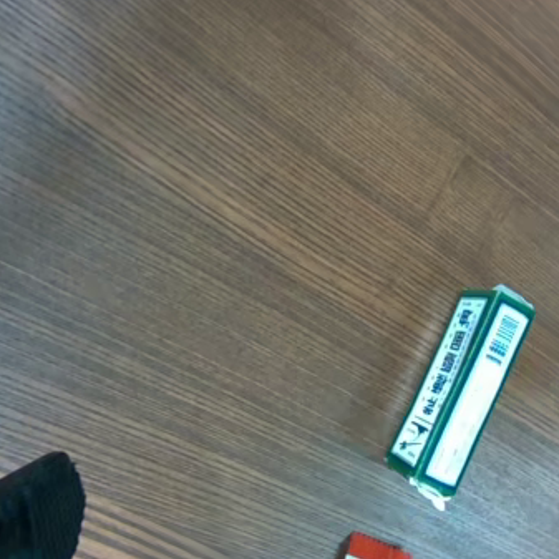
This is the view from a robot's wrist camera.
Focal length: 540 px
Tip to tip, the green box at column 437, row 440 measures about 3.8 inches.
